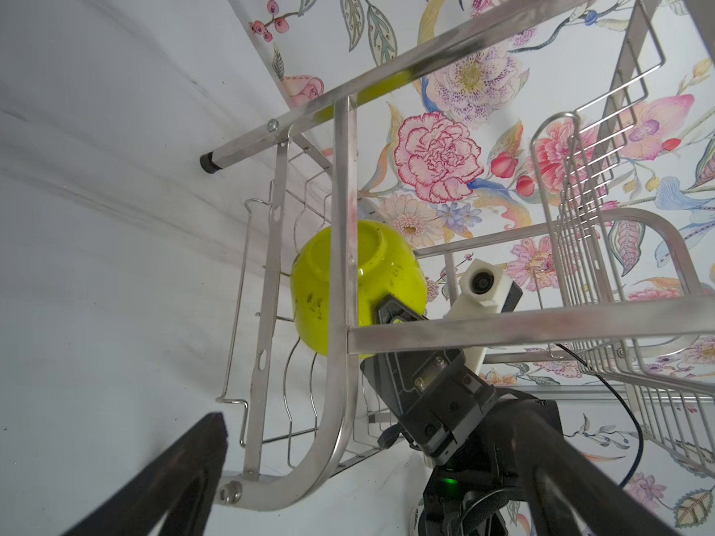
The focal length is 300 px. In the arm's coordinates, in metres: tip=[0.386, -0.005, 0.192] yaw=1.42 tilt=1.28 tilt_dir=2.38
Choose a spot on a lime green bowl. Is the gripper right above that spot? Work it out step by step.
Lime green bowl: at (388, 274)
Going straight down, the gripper lands at: (82, 427)
Offset right in the picture ≈ 0.079 m
Offset up in the picture ≈ 0.086 m
Picture right, in the arm's axes = (cos(yaw), sin(yaw)) = (cos(1.42), sin(1.42)) = (0.150, 0.989)
Picture up, in the arm's axes = (-sin(yaw), cos(yaw)) = (-0.989, 0.150)
Move = offset right × picture right + offset up × picture up = 0.079 × (0.150, 0.989) + 0.086 × (-0.989, 0.150) = (-0.073, 0.091) m
Goal = tip + move = (0.386, -0.005) + (-0.073, 0.091) = (0.313, 0.086) m
Distance to move = √((-0.073)² + 0.091²) = 0.117 m
Lined up (within 0.02 m)? 0.117 ≥ 0.02, so no
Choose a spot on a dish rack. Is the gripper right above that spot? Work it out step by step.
Dish rack: at (345, 186)
Going straight down, the gripper lands at: (82, 427)
Offset right in the picture ≈ 0.029 m
Offset up in the picture ≈ 0.122 m
Picture right, in the arm's axes = (cos(yaw), sin(yaw)) = (cos(1.42), sin(1.42)) = (0.150, 0.989)
Picture up, in the arm's axes = (-sin(yaw), cos(yaw)) = (-0.989, 0.150)
Move = offset right × picture right + offset up × picture up = 0.029 × (0.150, 0.989) + 0.122 × (-0.989, 0.150) = (-0.116, 0.047) m
Goal = tip + move = (0.386, -0.005) + (-0.116, 0.047) = (0.270, 0.042) m
Distance to move = √((-0.116)² + 0.047²) = 0.125 m
Lined up (within 0.02 m)? 0.125 ≥ 0.02, so no
